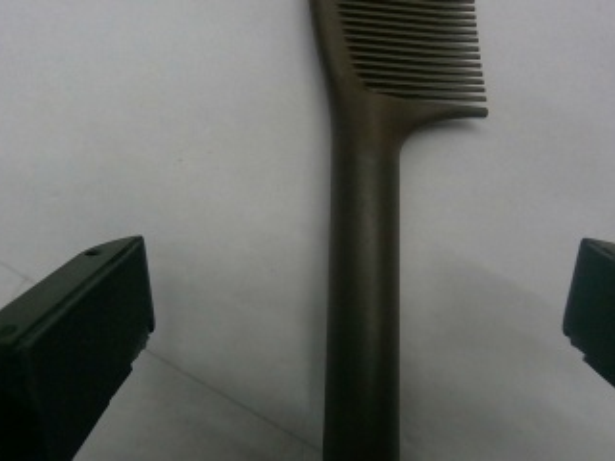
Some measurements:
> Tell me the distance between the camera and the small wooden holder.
No small wooden holder in view
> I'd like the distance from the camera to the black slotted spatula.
Not in view
